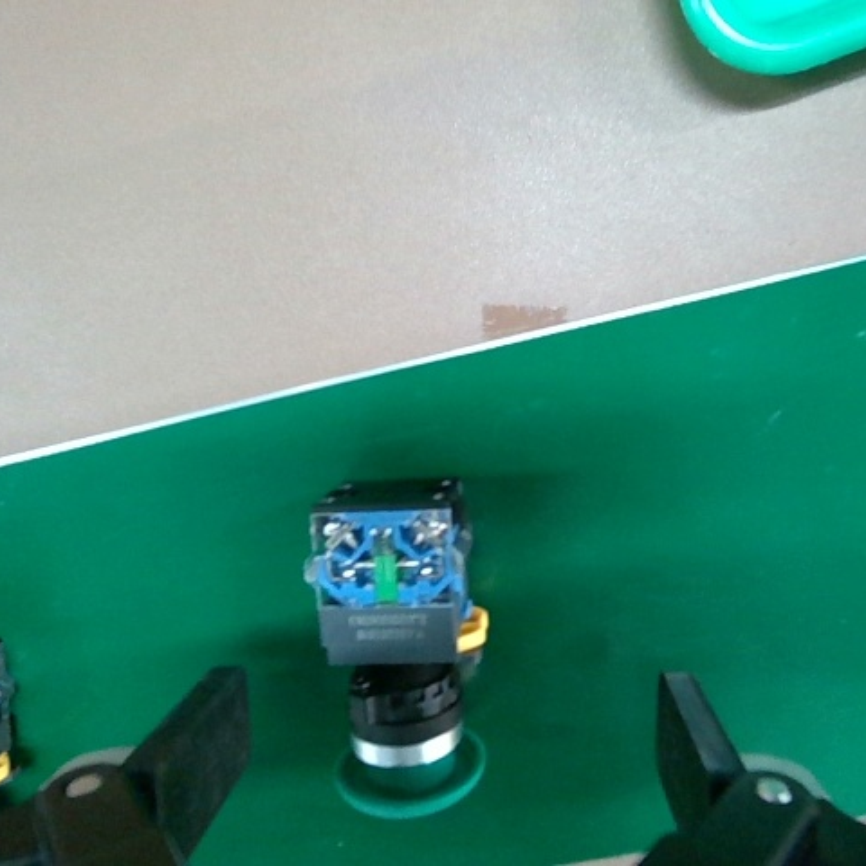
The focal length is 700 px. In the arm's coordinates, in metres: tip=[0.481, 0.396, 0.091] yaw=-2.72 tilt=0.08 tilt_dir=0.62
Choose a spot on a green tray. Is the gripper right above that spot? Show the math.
Green tray: pixel (771, 36)
Where the gripper would land: (458, 690)
Gap right in the image: about 0.087 m
Gap up in the image: about 0.170 m
Image right, in the arm's axes = (cos(yaw), sin(yaw)) = (cos(-2.72), sin(-2.72)) = (-0.912, -0.409)
Image up, in the arm's axes = (-sin(yaw), cos(yaw)) = (0.409, -0.912)
Move = gap right * image right + gap up * image up = 0.087 * (-0.912, -0.409) + 0.170 * (0.409, -0.912) = (-0.010, -0.191) m
New position = tip + move = (0.481, 0.396) + (-0.010, -0.191) = (0.471, 0.205) m
Length of the move = sqrt((-0.010)^2 + (-0.191)^2) = 0.191 m
Lined up (within 0.02 m)? 0.191 >= 0.02, so no
